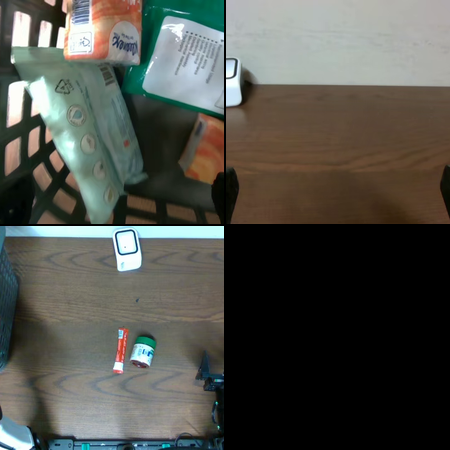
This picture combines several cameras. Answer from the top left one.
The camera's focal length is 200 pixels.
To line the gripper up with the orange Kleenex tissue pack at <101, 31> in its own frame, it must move 6.3 centimetres up.
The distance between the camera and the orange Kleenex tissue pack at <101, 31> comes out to 11.4 centimetres.
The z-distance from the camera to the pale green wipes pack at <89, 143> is 12.6 centimetres.
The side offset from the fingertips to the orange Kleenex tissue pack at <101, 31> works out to 1.0 centimetres to the left.
